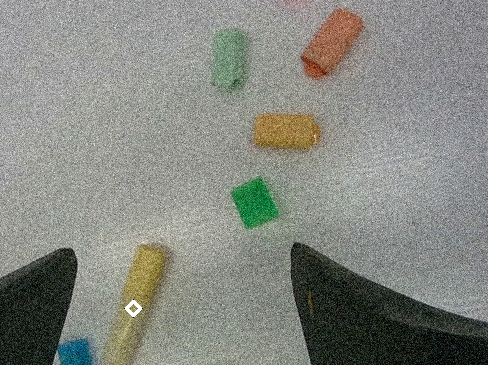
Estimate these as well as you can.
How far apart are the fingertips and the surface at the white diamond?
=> Approx. 6.2 inches.
